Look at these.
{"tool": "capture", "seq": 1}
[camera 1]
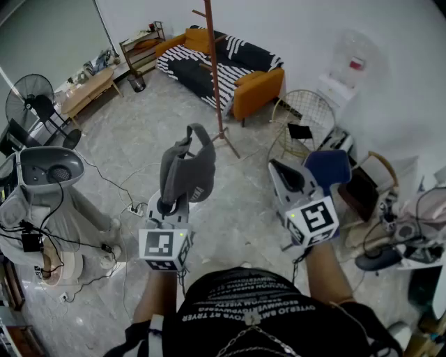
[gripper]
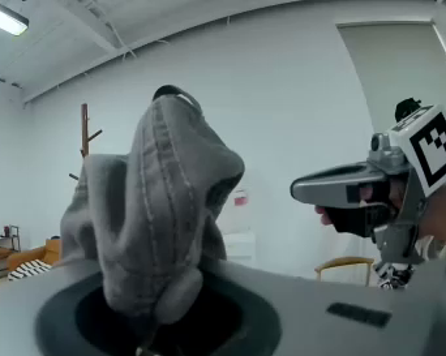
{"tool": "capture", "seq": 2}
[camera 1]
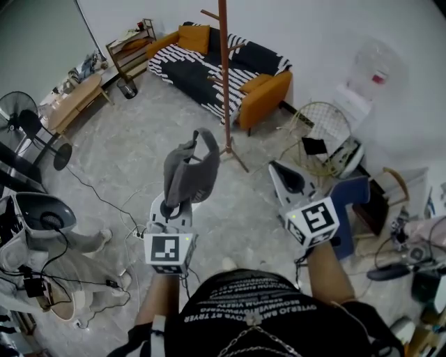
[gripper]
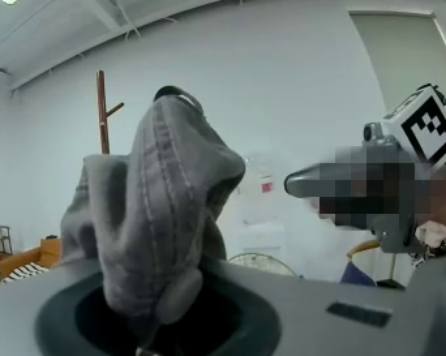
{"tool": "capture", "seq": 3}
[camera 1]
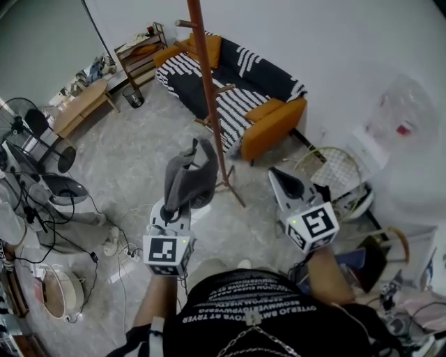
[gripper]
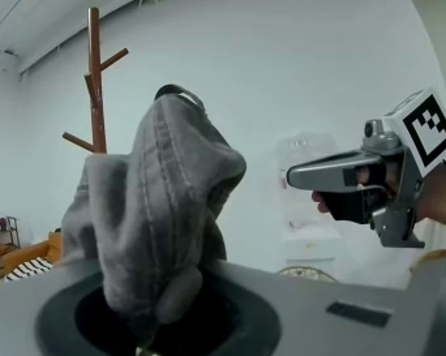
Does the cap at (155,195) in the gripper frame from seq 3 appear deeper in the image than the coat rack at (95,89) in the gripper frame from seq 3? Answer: No.
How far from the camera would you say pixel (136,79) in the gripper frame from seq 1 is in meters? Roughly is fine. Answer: 1.7 m.
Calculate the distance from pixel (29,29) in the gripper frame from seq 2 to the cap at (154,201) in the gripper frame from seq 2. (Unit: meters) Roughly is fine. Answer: 2.4 m.
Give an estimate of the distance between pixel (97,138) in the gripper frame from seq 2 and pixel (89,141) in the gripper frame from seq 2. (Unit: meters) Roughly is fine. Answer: 0.1 m.
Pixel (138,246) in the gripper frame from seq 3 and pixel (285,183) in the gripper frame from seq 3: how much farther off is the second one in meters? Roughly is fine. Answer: 1.1 m.
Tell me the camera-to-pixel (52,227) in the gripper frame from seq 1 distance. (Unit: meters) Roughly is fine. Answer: 1.8 m.
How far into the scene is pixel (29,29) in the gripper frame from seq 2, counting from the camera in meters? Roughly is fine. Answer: 0.9 m.
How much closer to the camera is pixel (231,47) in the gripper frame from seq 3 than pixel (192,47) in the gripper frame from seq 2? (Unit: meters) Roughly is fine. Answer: 0.3 m.
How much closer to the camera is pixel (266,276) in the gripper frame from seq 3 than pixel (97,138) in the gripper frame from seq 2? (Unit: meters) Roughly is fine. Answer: 1.5 m.
